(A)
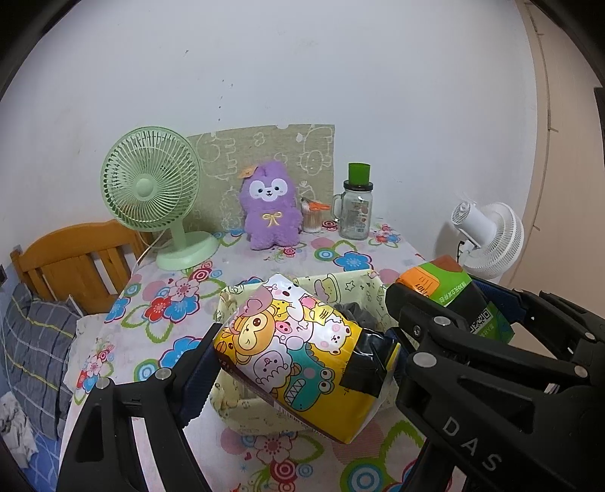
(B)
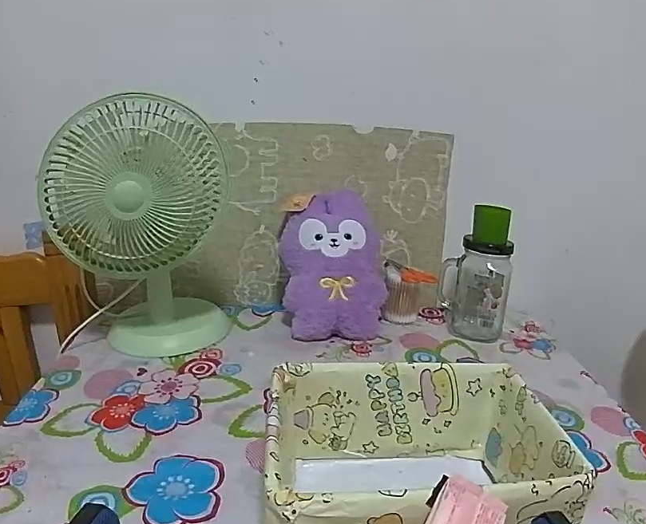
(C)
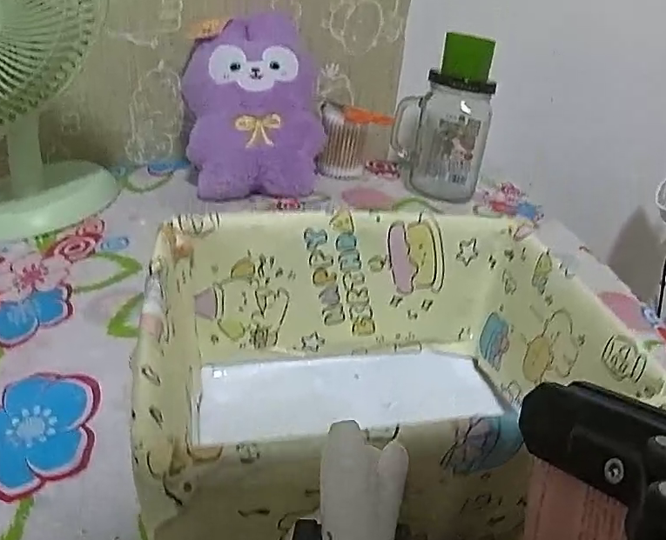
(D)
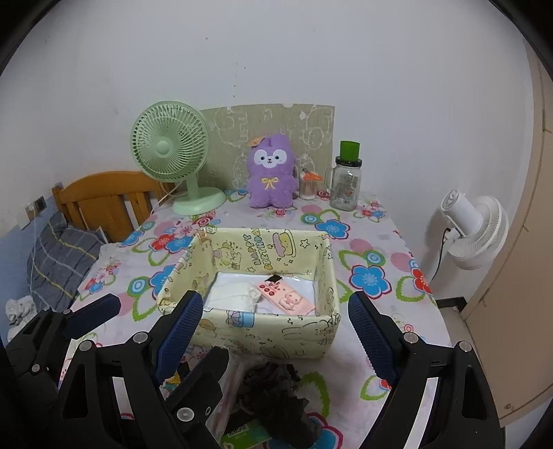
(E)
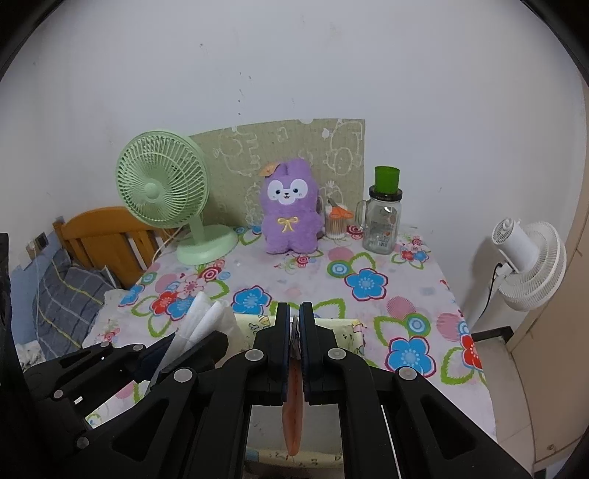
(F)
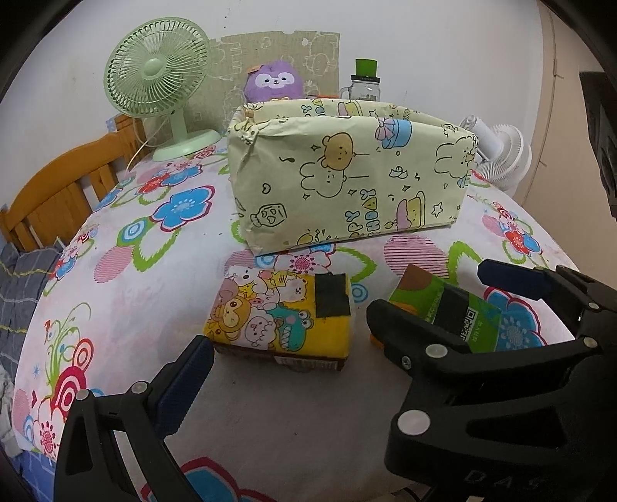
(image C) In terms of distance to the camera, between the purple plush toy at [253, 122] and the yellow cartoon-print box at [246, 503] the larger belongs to the purple plush toy.
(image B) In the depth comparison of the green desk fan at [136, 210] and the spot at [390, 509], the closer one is the spot at [390, 509].
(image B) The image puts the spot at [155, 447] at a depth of 41 cm.
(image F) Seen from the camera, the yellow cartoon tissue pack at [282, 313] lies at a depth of 12 cm.
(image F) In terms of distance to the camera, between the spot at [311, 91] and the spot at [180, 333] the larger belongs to the spot at [311, 91].
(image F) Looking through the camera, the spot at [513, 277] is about 11 cm away.
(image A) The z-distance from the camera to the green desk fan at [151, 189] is 33 cm.
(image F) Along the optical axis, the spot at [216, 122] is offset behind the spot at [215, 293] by 36 cm.
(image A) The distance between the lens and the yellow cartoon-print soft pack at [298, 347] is 9 cm.
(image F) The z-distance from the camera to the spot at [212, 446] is 9 cm.
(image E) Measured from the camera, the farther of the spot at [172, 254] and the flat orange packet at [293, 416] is the spot at [172, 254].
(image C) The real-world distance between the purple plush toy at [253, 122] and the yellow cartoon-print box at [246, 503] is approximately 43 cm.
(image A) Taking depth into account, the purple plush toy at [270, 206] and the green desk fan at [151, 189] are 27 cm apart.
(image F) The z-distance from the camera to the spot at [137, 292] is 16 cm.
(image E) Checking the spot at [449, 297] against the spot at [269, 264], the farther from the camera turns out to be the spot at [269, 264].
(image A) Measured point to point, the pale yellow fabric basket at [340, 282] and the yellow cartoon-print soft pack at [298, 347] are 20 cm apart.
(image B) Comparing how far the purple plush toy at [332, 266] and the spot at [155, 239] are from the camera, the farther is the purple plush toy at [332, 266].
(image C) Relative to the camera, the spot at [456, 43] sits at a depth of 51 cm.
